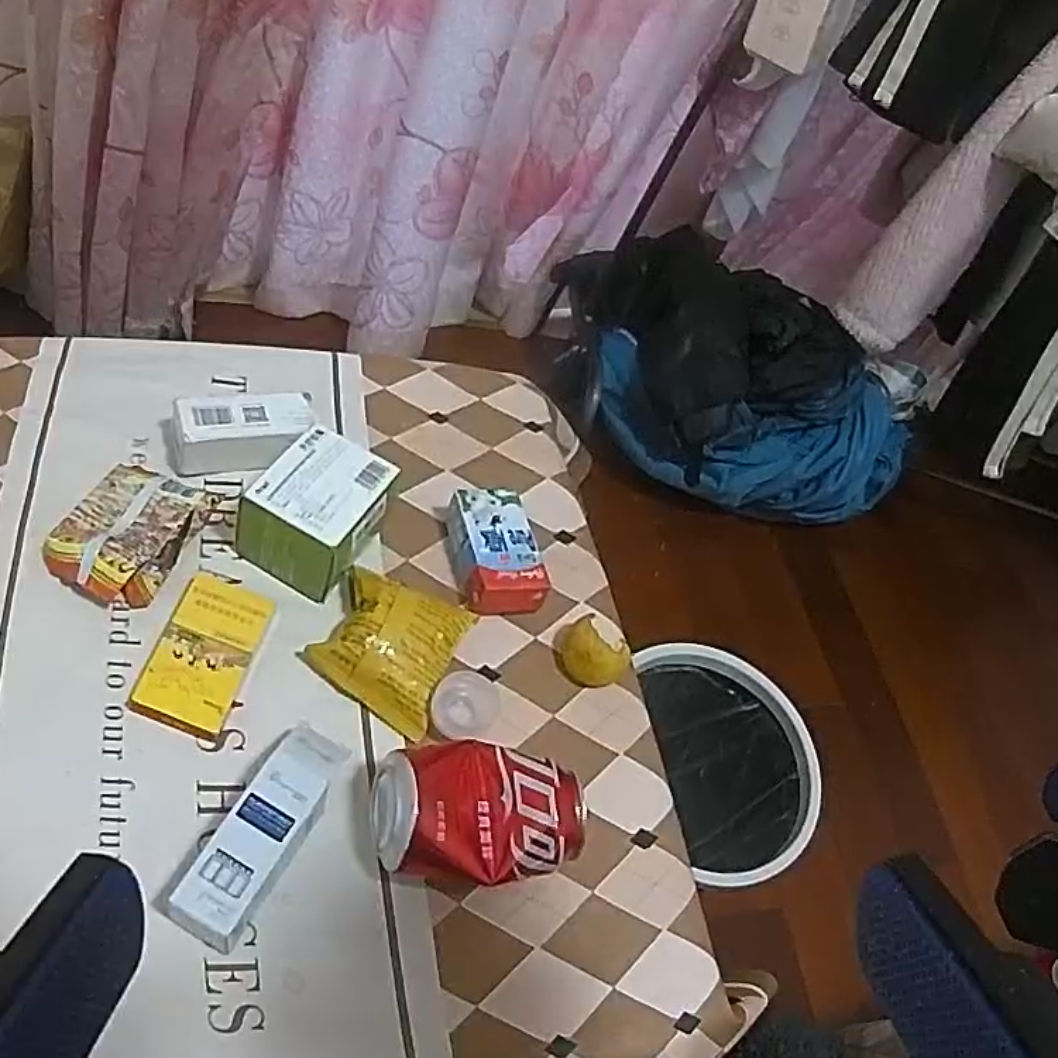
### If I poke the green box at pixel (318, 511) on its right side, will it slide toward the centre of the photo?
no

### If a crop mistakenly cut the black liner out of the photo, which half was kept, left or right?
left

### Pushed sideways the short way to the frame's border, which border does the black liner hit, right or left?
right

